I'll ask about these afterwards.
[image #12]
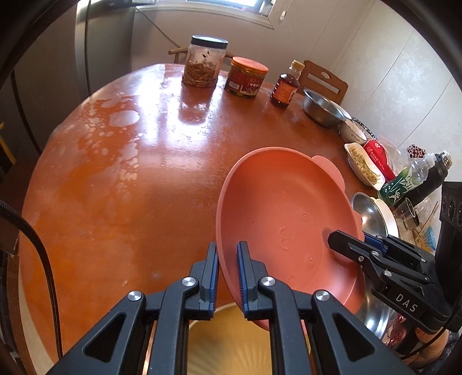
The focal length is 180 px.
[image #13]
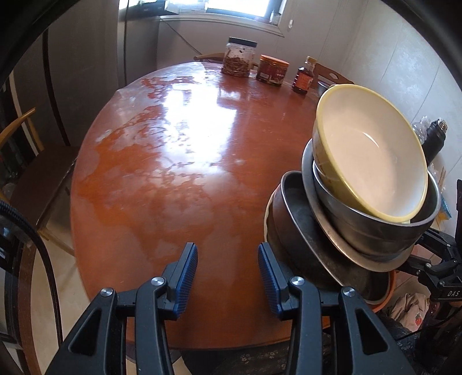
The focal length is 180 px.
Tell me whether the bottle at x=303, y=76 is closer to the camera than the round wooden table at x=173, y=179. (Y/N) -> N
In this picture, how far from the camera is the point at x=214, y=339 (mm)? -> Around 102 millimetres
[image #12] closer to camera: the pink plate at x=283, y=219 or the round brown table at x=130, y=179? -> The pink plate
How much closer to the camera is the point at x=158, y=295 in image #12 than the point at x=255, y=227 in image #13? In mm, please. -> 95 millimetres
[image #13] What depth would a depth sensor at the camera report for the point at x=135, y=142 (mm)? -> Around 201 millimetres
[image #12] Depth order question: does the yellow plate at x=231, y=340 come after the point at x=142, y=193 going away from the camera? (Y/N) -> N
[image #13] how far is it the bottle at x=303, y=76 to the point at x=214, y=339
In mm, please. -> Around 677 millimetres
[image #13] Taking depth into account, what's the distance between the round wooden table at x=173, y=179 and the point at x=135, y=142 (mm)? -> Around 88 millimetres
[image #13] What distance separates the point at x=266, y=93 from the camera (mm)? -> Around 408 millimetres
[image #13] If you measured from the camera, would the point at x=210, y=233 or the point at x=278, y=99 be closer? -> The point at x=210, y=233
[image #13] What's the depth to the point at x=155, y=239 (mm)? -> Around 139 millimetres
